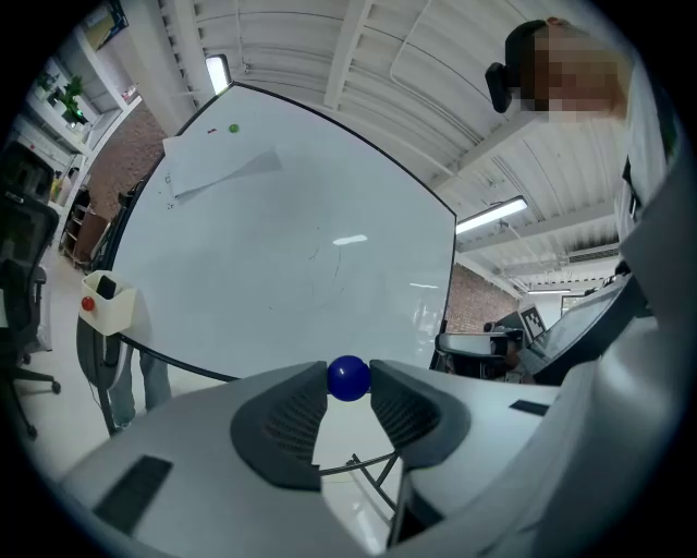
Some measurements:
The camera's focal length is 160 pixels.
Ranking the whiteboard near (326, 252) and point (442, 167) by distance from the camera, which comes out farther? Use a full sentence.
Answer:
Between the whiteboard near (326, 252) and point (442, 167), the greater distance from the camera belongs to point (442, 167).
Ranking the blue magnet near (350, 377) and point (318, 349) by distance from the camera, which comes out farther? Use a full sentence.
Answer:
Between the blue magnet near (350, 377) and point (318, 349), the greater distance from the camera belongs to point (318, 349).
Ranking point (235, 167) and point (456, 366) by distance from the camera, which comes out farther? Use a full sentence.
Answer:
Between point (235, 167) and point (456, 366), the greater distance from the camera belongs to point (235, 167).
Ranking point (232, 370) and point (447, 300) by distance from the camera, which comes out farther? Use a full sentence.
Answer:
Between point (232, 370) and point (447, 300), the greater distance from the camera belongs to point (447, 300).
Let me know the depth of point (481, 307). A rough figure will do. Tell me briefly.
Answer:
From the lens, point (481, 307) is about 377 cm away.
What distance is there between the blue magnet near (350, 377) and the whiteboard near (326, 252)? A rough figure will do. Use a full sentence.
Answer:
The actual distance between the blue magnet near (350, 377) and the whiteboard near (326, 252) is close to 43 cm.
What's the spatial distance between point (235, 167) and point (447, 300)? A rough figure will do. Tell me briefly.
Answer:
Between point (235, 167) and point (447, 300), the distance is 104 cm.
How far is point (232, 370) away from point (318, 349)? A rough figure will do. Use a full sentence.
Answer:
Measured in 3D, the distance from point (232, 370) to point (318, 349) is 25 cm.
